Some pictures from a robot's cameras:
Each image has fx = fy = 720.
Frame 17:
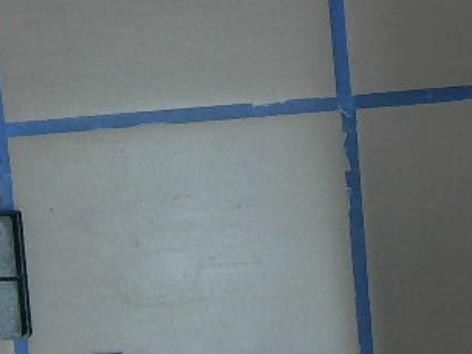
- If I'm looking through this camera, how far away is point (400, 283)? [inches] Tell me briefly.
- Looks like 19.4 inches.
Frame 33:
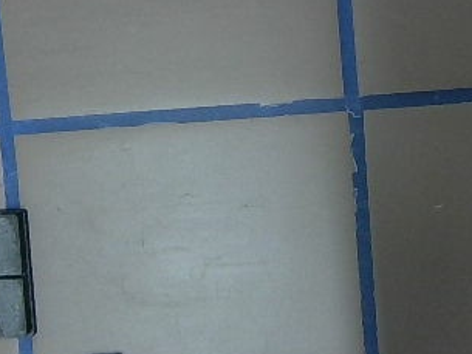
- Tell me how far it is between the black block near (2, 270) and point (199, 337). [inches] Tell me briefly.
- Just about 5.6 inches.
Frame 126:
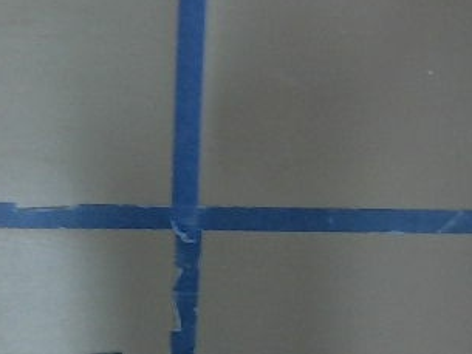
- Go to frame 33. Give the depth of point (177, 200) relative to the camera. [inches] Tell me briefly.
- Roughly 19.7 inches from the viewpoint.
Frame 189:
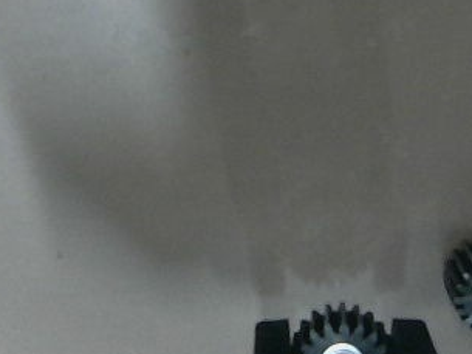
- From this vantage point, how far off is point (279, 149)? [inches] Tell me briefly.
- Roughly 6.3 inches from the viewpoint.
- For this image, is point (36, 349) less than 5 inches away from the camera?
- no
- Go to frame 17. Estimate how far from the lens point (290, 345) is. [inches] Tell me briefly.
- I'd say 20.0 inches.
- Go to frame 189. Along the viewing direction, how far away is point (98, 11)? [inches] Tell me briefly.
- 5.8 inches, roughly.
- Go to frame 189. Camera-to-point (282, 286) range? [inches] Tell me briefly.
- The camera is 6.9 inches from point (282, 286).
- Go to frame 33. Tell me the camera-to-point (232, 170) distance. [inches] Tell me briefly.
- Maybe 19.4 inches.
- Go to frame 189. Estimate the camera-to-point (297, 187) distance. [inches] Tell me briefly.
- Point (297, 187) sits about 6.5 inches away.
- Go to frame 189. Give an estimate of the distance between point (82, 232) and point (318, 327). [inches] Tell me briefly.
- Roughly 2.3 inches in a straight line.
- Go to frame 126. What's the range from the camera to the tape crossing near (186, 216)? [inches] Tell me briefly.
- I'd estimate 11.0 inches.
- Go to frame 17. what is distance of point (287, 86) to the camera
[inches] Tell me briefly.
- 18.9 inches.
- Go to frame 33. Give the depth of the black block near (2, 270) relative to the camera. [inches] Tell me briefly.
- Estimated at 20.1 inches.
